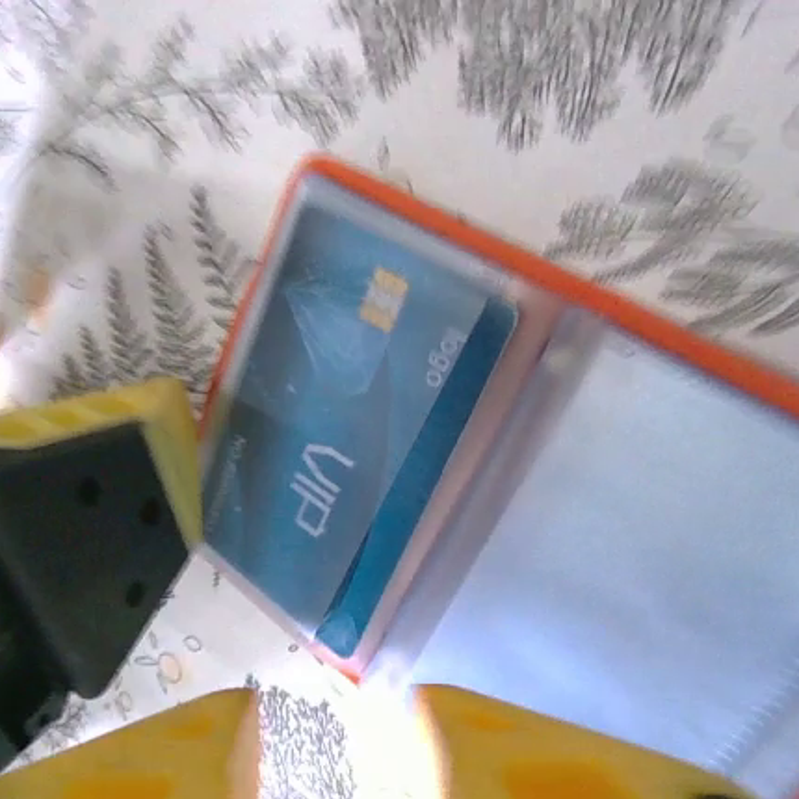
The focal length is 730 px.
Input: In the direction the gripper is pointing, how far off is the teal credit card near (x=333, y=437) in m?
Output: about 0.072 m
